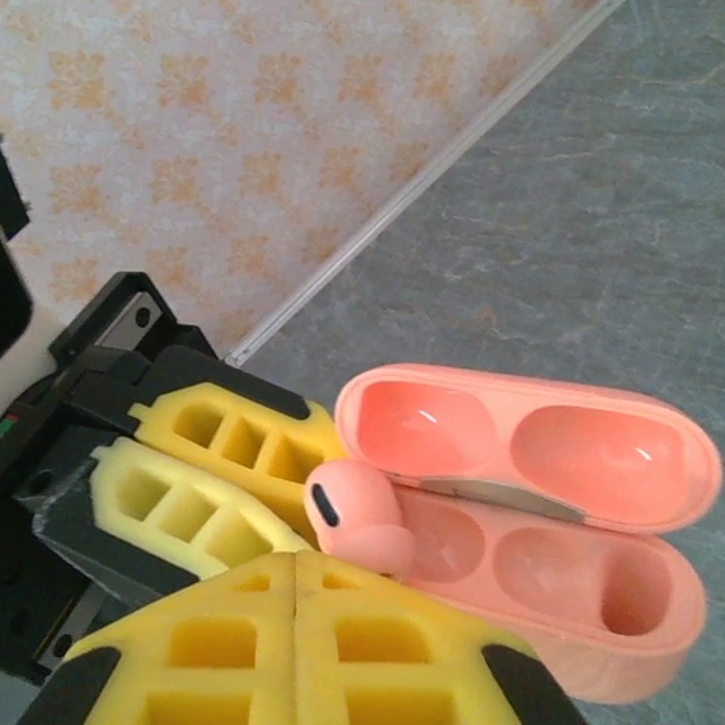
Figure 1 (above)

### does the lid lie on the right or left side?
right

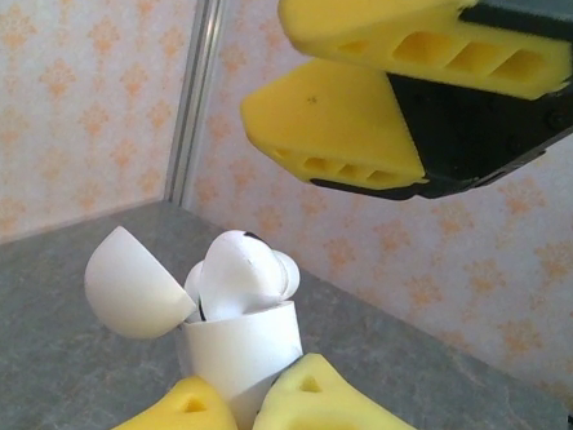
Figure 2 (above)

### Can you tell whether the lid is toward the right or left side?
left

